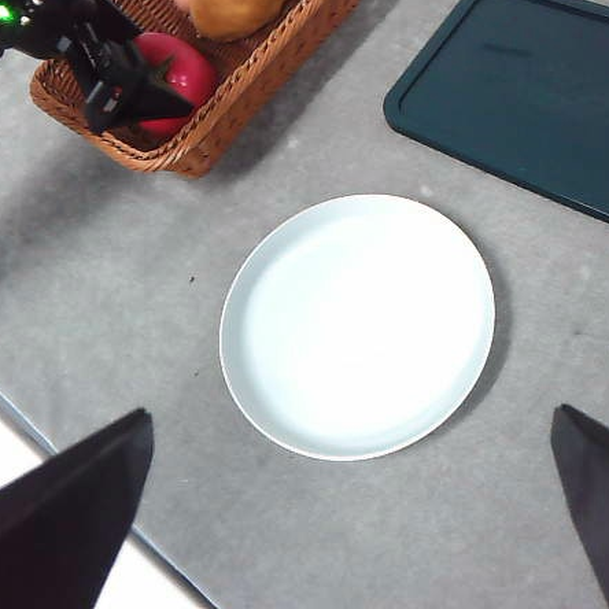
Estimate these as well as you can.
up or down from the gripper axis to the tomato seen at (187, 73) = up
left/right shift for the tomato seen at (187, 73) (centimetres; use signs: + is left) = 13
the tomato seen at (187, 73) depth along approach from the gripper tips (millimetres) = 415
